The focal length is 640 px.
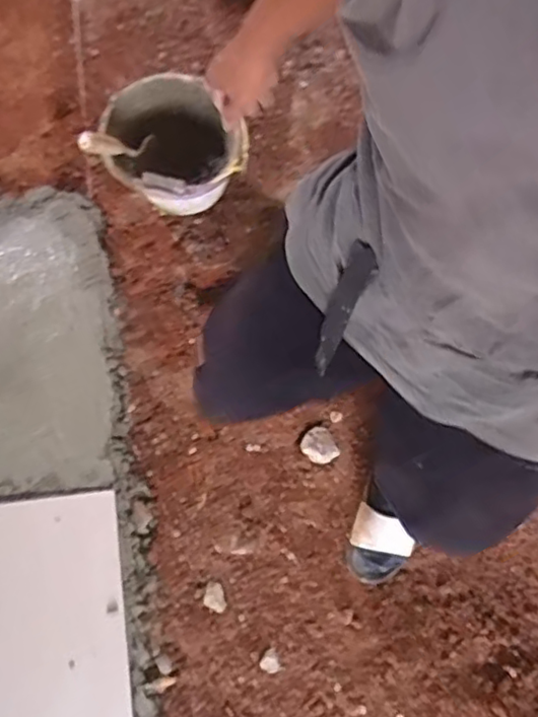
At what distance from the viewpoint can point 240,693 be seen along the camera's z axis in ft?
3.849

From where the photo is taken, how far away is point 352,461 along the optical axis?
129.7 cm

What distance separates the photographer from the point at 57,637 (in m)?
1.130

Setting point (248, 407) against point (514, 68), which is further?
point (248, 407)

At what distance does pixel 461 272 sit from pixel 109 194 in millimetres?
1175

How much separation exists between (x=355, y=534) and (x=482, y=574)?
0.852 ft

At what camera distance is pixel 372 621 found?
122.1cm

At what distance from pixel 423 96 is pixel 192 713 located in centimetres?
117.5

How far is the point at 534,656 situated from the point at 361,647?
31.8 cm

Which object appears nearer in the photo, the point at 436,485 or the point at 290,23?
the point at 290,23

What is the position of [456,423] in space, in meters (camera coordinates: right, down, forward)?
(0.172, 0.060, 0.612)

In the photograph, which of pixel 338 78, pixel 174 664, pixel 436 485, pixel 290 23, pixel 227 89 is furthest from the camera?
pixel 338 78

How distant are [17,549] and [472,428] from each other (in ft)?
2.999

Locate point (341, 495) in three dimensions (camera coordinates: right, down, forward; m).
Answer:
(0.140, 0.269, 1.278)

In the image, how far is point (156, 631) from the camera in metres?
1.169

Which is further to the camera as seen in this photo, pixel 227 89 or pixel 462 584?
pixel 462 584

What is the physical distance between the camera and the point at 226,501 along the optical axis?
1.259 m

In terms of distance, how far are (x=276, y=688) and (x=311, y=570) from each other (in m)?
0.218

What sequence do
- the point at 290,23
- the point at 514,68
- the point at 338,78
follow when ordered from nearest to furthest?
the point at 514,68
the point at 290,23
the point at 338,78

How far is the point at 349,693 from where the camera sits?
1181 mm

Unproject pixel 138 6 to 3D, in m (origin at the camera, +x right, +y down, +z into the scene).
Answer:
(-0.322, -0.865, 1.550)

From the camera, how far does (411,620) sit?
1.225m

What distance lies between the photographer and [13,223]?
1.359 meters
